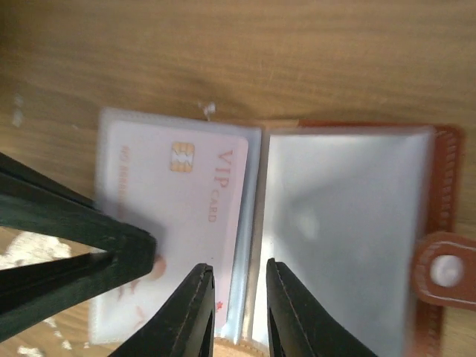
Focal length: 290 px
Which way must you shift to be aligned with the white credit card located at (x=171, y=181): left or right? left
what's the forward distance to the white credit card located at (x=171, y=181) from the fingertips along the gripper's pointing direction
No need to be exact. 40 mm
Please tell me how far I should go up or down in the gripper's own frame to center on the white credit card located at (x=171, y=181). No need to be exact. 16 mm up
